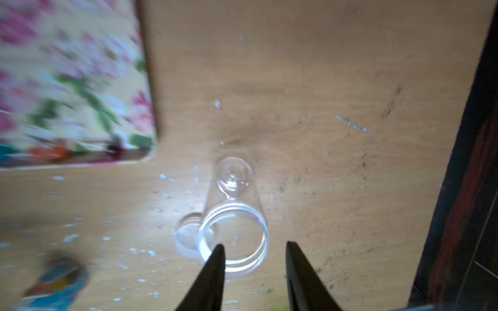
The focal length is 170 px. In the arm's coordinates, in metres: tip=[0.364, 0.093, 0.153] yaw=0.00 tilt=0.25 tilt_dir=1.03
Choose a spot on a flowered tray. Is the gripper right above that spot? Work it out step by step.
Flowered tray: pixel (76, 117)
Spot straight below the gripper: (239, 166)
Offset right in the picture ≈ -0.180 m
Offset up in the picture ≈ 0.061 m
Picture right, in the arm's axes = (cos(yaw), sin(yaw)) = (cos(0.00), sin(0.00)) = (1.000, 0.000)
Picture up, in the arm's axes = (-sin(yaw), cos(yaw)) = (0.000, 1.000)
Move = offset right · picture right + offset up · picture up = -0.180 · (1.000, 0.000) + 0.061 · (0.000, 1.000) = (-0.180, 0.061) m
Goal = tip + move = (0.364, 0.093) + (-0.180, 0.061) = (0.184, 0.154) m
Length of the move = √((-0.180)² + 0.061²) = 0.190 m
Lined up (within 0.02 m)? 0.190 ≥ 0.02, so no
